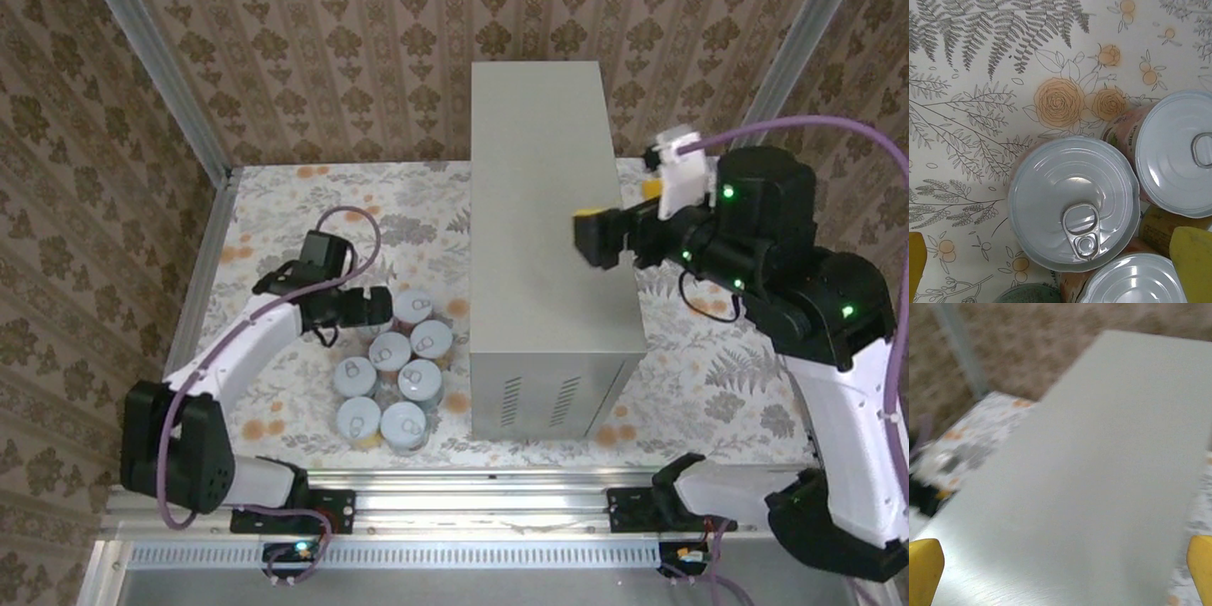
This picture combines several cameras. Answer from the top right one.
How far does the pink-labelled can at (1190, 161) lie from the point of view of this shot in cm? Roughly is fine. Answer: 14 centimeters
What lateral correction lines the TCP up with the pink-labelled can at (1190, 161) in cm? Roughly is fine. Answer: right 8 centimeters
